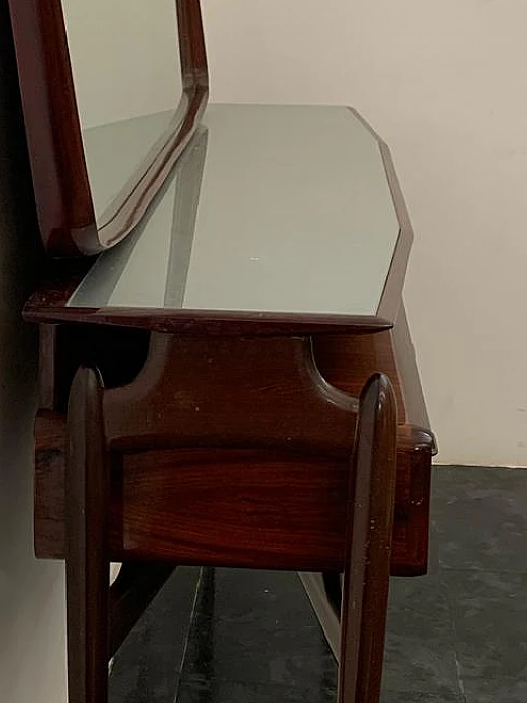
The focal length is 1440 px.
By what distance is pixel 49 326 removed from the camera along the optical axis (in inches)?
51.2

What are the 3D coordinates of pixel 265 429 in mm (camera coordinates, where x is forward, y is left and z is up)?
(1252, -1, -67)

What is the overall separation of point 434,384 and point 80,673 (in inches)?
68.7

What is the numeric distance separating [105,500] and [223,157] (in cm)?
84

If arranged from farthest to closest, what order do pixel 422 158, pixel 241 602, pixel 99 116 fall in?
pixel 422 158, pixel 241 602, pixel 99 116

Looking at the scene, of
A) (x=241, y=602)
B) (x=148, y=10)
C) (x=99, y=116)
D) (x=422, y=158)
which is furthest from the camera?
(x=422, y=158)

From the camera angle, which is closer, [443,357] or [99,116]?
[99,116]

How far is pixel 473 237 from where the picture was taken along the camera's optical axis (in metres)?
2.87

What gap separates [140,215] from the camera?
5.06 feet

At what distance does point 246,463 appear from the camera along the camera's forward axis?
1300 mm

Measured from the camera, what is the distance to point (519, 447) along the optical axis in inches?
117

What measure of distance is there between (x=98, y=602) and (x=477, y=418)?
1.77 meters

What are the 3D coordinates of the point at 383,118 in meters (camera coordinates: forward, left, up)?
(2.82, -0.23, 0.45)

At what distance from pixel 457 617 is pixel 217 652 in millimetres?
413

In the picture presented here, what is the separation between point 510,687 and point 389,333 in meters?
0.77

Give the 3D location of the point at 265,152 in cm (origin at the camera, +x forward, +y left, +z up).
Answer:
(206, 0, 28)

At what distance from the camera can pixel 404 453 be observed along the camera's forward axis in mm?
1280

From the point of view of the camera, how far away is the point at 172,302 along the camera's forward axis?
4.05ft

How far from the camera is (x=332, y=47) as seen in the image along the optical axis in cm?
278

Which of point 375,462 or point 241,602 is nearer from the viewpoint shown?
point 375,462

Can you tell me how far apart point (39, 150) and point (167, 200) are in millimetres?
437

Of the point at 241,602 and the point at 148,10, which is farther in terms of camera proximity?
the point at 241,602

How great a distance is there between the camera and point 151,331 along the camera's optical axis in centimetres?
122
